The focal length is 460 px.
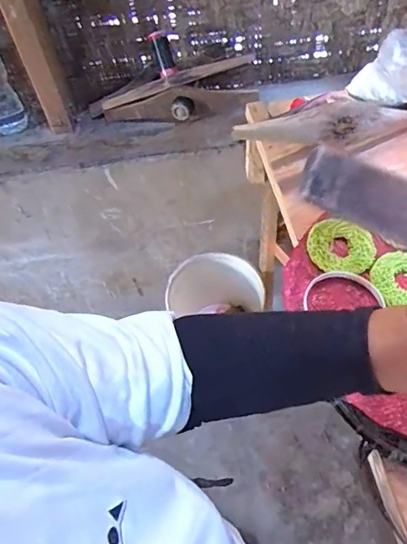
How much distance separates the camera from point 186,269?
114.1cm

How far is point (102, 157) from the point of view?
93.4 centimetres

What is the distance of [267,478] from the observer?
1.282 metres

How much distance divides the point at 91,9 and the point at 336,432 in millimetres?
1197

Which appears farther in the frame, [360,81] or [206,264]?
[206,264]

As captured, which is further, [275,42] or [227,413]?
[275,42]

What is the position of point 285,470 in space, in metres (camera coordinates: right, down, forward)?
(0.234, 0.558, 1.322)

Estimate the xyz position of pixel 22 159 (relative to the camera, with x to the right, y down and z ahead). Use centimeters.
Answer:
(-36.5, -22.9, 93.1)

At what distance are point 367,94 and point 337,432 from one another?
949 mm

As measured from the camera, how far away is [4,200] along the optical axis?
99.2 cm

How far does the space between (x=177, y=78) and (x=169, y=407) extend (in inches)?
26.03

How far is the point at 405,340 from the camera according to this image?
0.852ft

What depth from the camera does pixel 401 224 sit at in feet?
0.541

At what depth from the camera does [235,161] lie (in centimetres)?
97.1

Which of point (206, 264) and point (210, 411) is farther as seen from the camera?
point (206, 264)

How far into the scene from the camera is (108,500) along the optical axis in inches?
10.63

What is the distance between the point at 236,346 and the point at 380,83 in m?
0.527

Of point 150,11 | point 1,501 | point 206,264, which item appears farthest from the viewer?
point 206,264

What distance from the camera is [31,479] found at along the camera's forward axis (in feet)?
0.771

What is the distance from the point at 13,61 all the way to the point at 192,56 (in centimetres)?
34.4

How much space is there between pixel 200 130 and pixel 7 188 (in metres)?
0.425

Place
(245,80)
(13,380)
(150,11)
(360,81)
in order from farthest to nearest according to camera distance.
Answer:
(245,80) → (150,11) → (360,81) → (13,380)

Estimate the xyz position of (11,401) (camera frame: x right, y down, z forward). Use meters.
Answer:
(-0.099, 0.066, 0.247)
